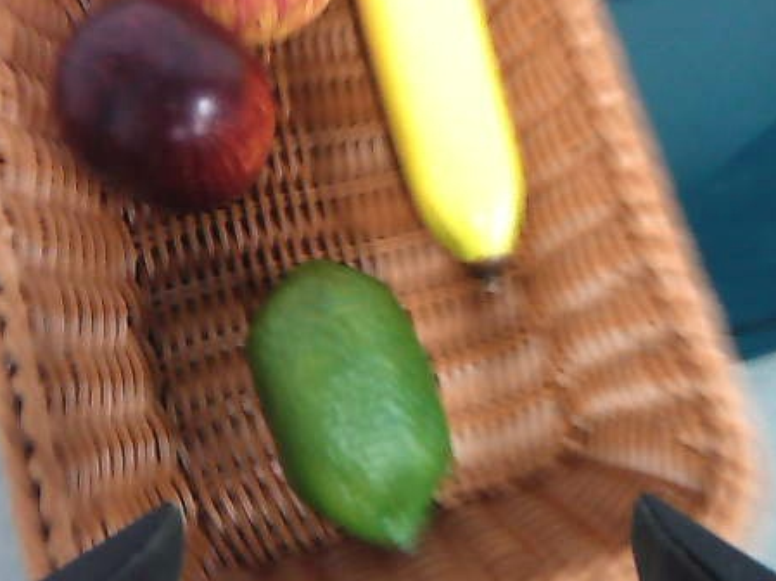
Question: Is the avocado within 10 mm of the line the gripper points along?
Answer: No.

Question: If the dark red-purple fruit at column 165, row 99 were moved to the right, would it end up farther from the gripper?
Answer: No.

Question: which way from the jaws is the wicker basket at column 19, row 351 in the image, right or left?
Answer: Left.

Question: Which direction, right or left, gets the dark red-purple fruit at column 165, row 99 over to the banana?
Answer: Right.

Question: Which direction in the image, down or up, should the wicker basket at column 19, row 351 be moved toward the dark red-purple fruit at column 165, row 99?
Answer: Up.

Question: In this photo, would you say the avocado is down or up from the banana?
Answer: Down.

